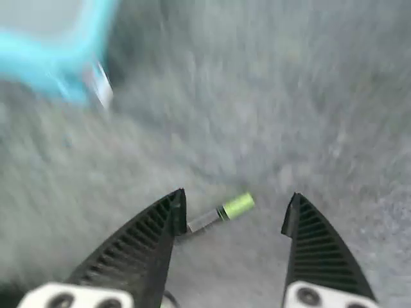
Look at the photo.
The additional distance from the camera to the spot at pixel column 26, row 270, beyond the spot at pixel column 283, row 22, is 4 centimetres.
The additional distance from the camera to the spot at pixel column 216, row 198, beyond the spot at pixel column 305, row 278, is 17 centimetres.
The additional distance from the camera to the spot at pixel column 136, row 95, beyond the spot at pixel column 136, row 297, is 16 centimetres.
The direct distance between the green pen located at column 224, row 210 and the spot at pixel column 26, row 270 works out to 19 centimetres.
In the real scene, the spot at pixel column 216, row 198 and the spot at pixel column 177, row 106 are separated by 9 centimetres, point to point.
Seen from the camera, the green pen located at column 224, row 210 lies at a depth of 26 centimetres.
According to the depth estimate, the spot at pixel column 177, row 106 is 24 centimetres from the camera.
